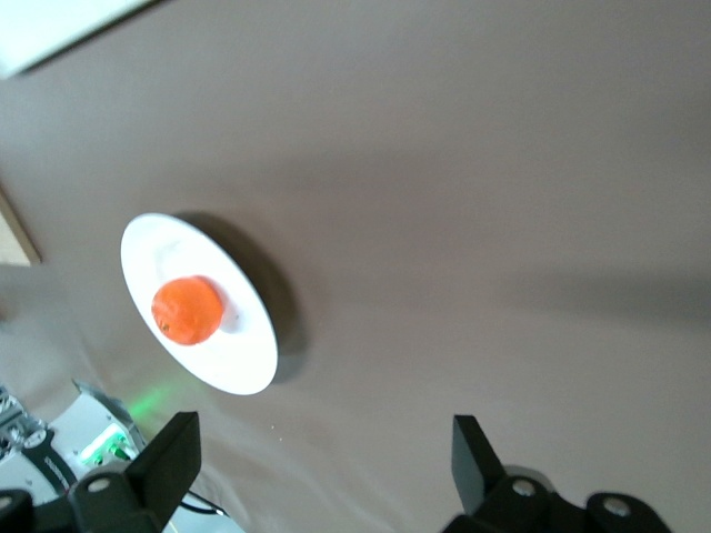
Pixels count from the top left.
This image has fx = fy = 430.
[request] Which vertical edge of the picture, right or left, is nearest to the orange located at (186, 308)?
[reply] Left
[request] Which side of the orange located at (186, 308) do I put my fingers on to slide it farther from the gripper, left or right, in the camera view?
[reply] Right
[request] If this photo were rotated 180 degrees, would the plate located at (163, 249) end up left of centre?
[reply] No
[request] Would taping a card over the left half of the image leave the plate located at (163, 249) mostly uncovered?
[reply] No
